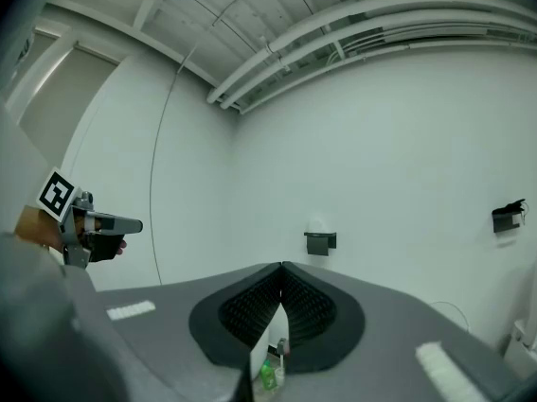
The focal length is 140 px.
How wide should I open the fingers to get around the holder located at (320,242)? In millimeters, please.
Approximately 219 mm.
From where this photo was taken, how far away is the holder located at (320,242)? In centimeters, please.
Approximately 91.8 cm.
